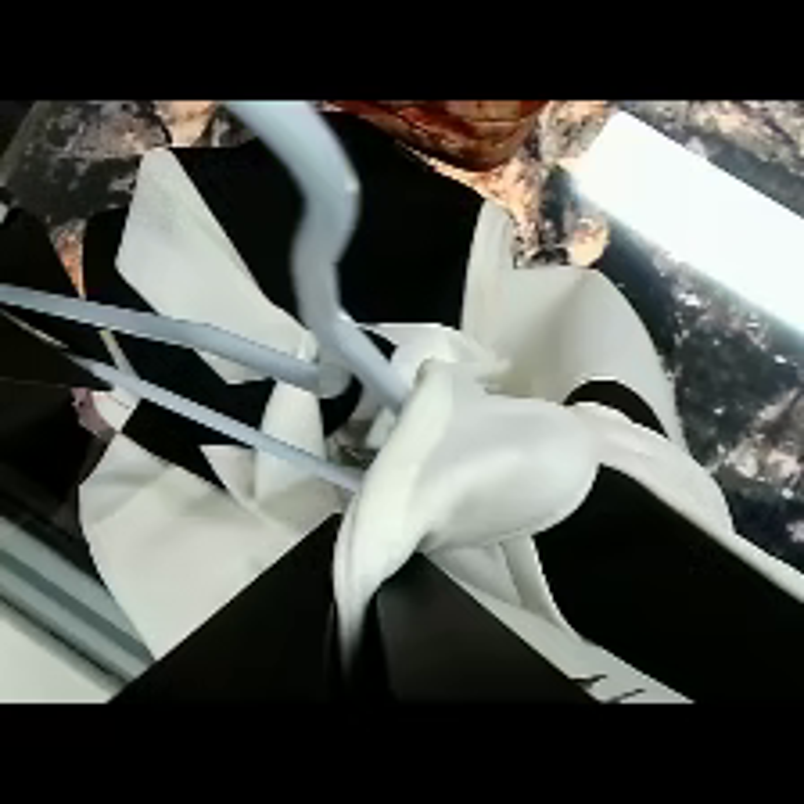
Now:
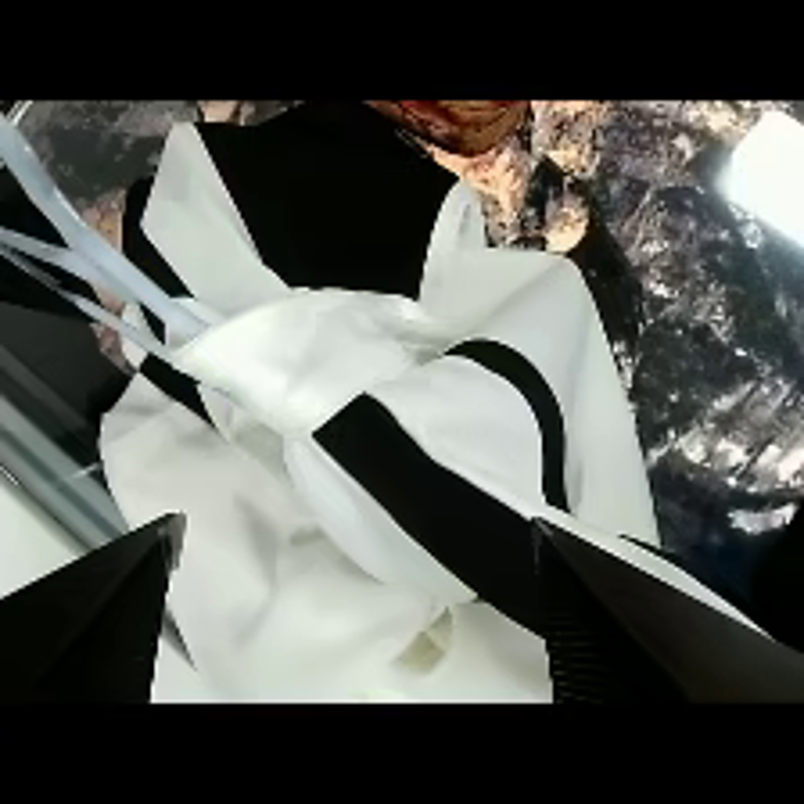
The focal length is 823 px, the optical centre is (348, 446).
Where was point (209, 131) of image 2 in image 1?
[187, 156]
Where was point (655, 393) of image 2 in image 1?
[699, 407]
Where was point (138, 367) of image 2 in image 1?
[119, 429]
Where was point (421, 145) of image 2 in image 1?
[421, 158]
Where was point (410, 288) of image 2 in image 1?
[450, 317]
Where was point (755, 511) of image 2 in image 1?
out of view
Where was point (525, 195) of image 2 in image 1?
[540, 206]
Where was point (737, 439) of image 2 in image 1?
[788, 449]
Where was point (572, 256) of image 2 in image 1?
[598, 268]
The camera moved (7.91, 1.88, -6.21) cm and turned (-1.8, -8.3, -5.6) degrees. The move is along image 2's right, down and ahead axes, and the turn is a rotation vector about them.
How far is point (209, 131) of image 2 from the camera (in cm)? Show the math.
In image 1: (187, 156)
Lens distortion: small
Corrected for the turn = (187, 156) rotated by (1.8, 8.3, 5.6) degrees = (337, 123)
Disparity in x = 337 - 209 = 128 px
Pixels from centre = 337 - 348 = -11 px
Depth = (focal length * move right - pixels from centre * move ahead) / disparity = (823 * 7.91 - (-11) * (-6.21)) / 128 = (6509.93 - 68.31) / 128 = 6441.62 / 128 = 50.3 cm
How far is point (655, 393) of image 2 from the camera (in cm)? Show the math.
In image 1: (699, 407)
Lens distortion: small
Corrected for the turn = (699, 407) rotated by (1.8, 8.3, 5.6) degrees = (854, 420)
Disparity in x = 854 - 655 = 199 px
Pixels from centre = 854 - 348 = 506 px
Depth = (focal length * move right - pixels from centre * move ahead) / disparity = (823 * 7.91 - 506 * (-6.21)) / 199 = (6509.93 - (-3142.26)) / 199 = 9652.19 / 199 = 48.5 cm
